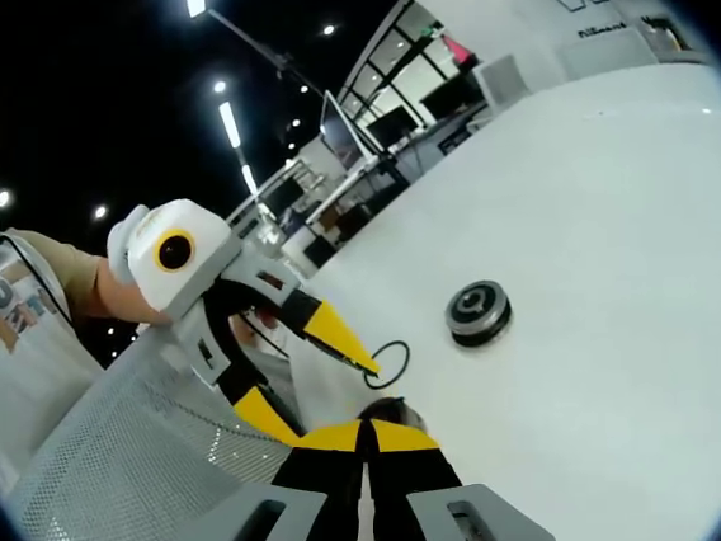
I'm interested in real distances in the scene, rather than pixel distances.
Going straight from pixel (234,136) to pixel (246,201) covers 178 centimeters.
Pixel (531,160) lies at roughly 30 centimeters from the camera.
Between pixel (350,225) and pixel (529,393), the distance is 324 centimeters.
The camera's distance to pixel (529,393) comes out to 10 centimeters.
